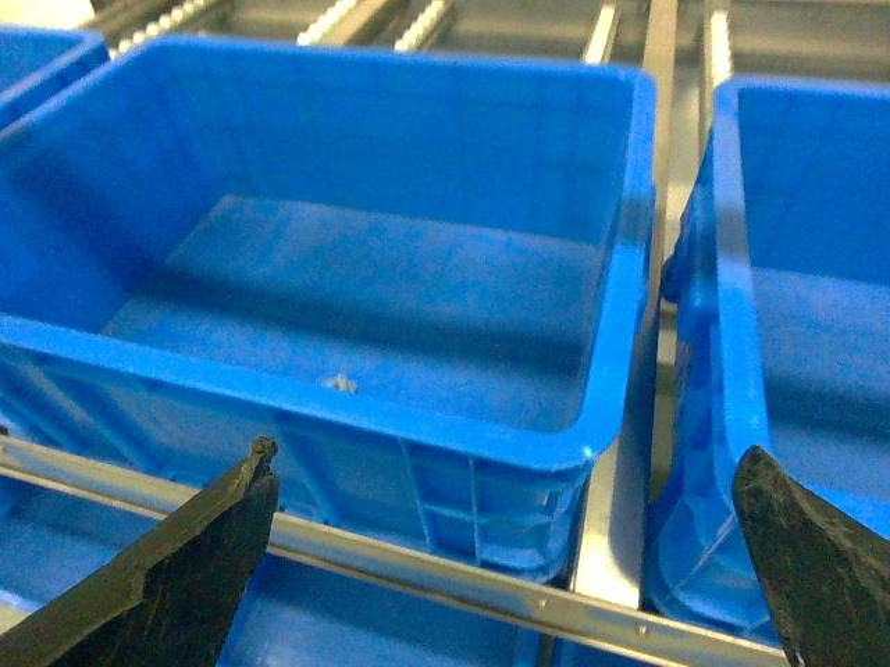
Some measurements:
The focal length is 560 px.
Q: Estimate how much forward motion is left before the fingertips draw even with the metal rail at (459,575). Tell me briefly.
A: Approx. 13.3 centimetres.
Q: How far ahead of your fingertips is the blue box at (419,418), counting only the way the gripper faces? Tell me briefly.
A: 9.0 centimetres in the pointing direction.
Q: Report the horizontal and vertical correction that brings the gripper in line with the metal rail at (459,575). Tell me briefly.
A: Adjust 0.7 centimetres left and 20.4 centimetres down.
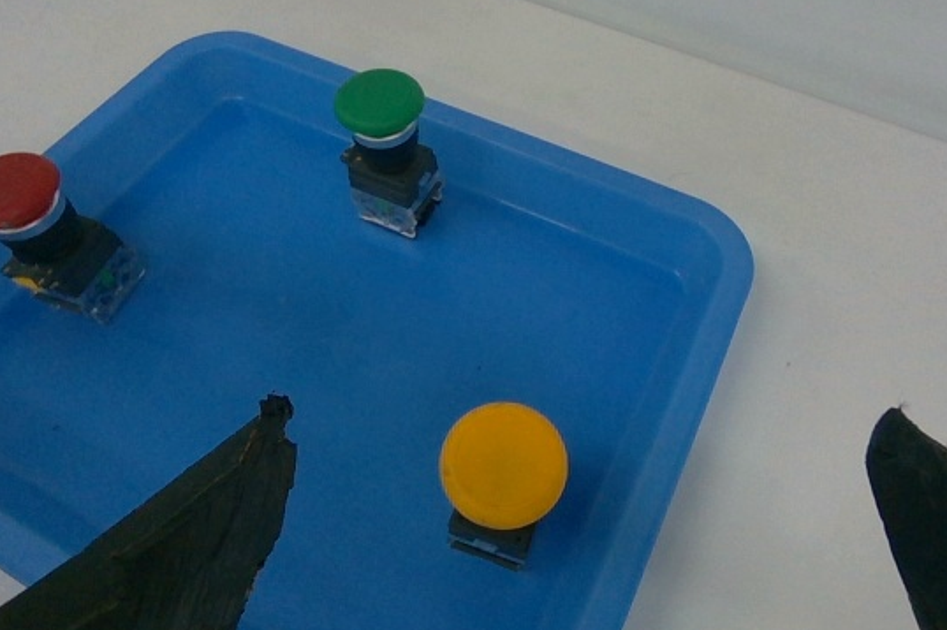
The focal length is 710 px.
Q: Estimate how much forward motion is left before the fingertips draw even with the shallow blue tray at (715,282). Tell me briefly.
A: Approx. 18.0 centimetres.
